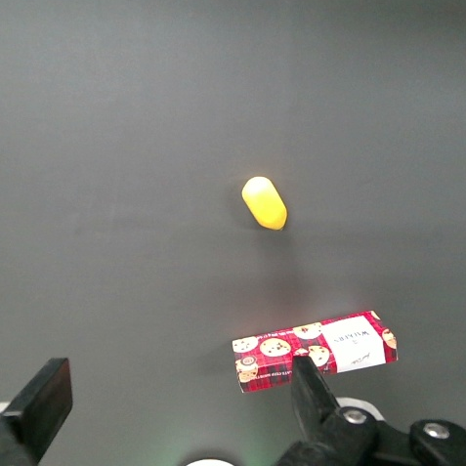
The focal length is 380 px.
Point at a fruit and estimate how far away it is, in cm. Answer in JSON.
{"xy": [265, 202], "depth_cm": 53.6}
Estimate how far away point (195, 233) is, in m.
0.591
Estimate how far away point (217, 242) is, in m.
0.596
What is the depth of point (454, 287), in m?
0.611
